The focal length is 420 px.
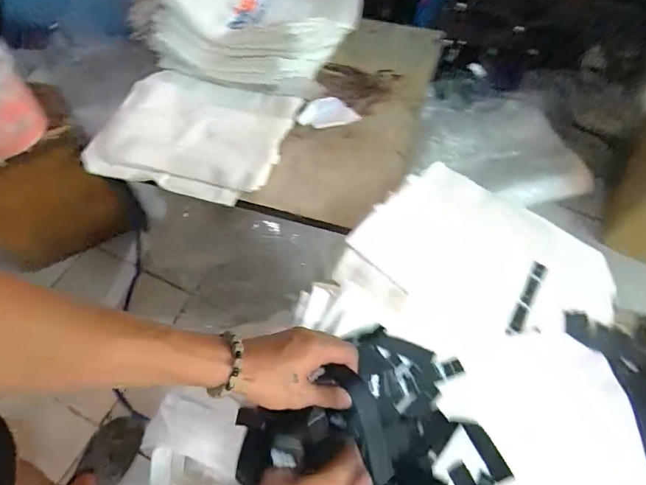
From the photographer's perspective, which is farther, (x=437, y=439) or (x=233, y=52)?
(x=233, y=52)

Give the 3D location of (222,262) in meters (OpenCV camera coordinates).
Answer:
(-0.285, 0.058, 1.204)

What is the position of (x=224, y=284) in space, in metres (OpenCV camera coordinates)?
(-0.284, 0.122, 1.216)

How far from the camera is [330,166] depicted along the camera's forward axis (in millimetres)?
993

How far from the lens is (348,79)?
112.7cm

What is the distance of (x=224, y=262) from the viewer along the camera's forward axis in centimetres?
120.6

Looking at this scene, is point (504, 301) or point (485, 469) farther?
point (504, 301)

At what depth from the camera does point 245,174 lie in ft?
3.057

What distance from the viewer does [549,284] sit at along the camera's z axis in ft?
2.607

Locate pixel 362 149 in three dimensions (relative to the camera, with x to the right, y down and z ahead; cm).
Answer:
(9.8, -23.1, 104.9)

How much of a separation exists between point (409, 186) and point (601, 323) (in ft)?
1.435

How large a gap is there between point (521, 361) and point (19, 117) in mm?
1084

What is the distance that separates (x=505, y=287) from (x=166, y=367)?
2.158 ft

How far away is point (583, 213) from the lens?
1.325 meters

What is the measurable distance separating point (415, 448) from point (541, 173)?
1.105 metres

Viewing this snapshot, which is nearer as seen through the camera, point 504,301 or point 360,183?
point 504,301

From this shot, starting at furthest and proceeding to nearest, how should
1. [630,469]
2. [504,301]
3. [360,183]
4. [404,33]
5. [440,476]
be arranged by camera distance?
[404,33] > [360,183] > [504,301] > [630,469] > [440,476]

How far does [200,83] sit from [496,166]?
93.9 cm

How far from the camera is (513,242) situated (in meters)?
0.848

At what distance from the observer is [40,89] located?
41.46 inches

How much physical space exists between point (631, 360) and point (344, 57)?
0.933 m

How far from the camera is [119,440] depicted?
977 mm

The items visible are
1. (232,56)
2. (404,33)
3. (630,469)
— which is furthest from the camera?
(404,33)
